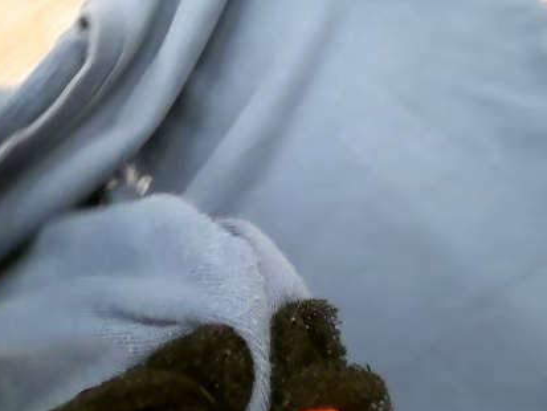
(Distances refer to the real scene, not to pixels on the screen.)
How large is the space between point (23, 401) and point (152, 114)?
12.5 cm

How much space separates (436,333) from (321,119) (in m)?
0.092

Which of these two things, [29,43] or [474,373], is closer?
[474,373]

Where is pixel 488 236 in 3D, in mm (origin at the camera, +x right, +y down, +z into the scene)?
(77, 11, 175)

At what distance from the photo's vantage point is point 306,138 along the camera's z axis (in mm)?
195

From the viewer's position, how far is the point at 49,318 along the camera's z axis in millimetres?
164

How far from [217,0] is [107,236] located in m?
0.121

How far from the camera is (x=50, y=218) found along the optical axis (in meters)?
0.187

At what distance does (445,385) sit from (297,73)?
0.131 metres

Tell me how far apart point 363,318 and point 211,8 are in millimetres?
150

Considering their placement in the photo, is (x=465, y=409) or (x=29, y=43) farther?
(x=29, y=43)

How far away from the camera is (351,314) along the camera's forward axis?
0.569 ft

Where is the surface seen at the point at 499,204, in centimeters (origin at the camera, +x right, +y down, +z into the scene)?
(8.4, -0.1, 17.9)

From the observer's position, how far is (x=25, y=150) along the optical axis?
0.189m

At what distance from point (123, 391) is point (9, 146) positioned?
15.3 cm

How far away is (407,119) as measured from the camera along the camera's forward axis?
0.631 feet

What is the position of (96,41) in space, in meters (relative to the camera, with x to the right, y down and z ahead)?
(-0.080, -0.074, 0.192)

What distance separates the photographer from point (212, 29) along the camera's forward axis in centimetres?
20.8

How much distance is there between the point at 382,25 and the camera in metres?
0.204

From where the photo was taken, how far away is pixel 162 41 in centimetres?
20.4
